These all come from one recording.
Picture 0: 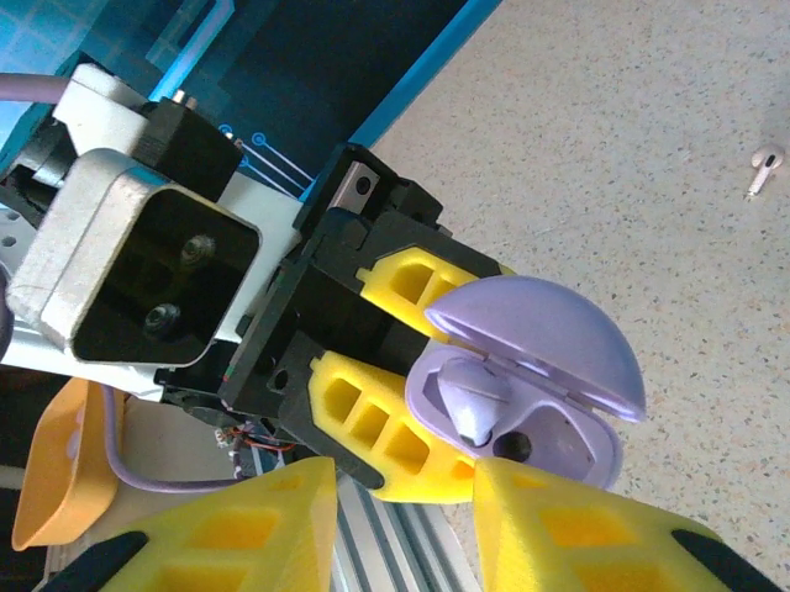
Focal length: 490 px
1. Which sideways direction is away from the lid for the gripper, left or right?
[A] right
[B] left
[B]
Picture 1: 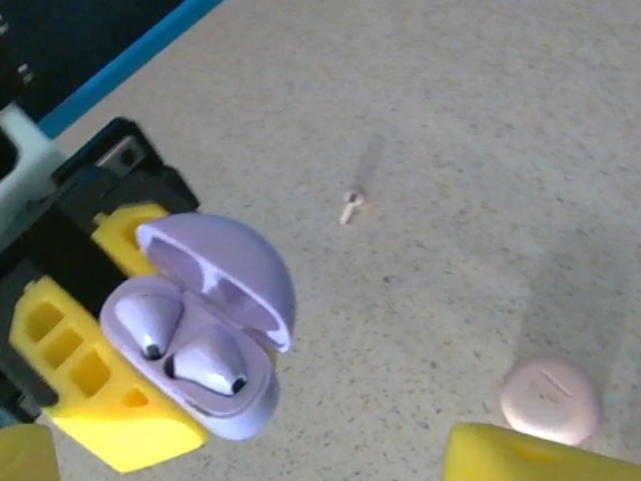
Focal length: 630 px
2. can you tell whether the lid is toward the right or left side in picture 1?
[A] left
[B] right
[A]
